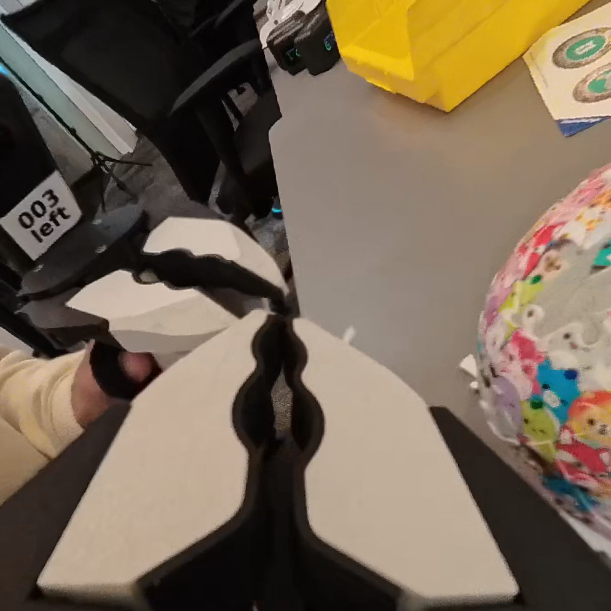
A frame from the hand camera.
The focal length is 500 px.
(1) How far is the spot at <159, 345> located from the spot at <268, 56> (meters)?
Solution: About 1.096 meters.
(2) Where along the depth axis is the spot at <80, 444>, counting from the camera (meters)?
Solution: About 0.081 meters.
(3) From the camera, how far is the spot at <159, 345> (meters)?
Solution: About 0.181 meters.
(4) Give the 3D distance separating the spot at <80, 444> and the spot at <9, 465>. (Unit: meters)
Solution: About 0.257 meters.
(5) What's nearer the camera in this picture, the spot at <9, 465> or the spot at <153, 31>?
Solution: The spot at <9, 465>.
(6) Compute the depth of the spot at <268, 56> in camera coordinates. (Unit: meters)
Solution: About 1.137 meters.
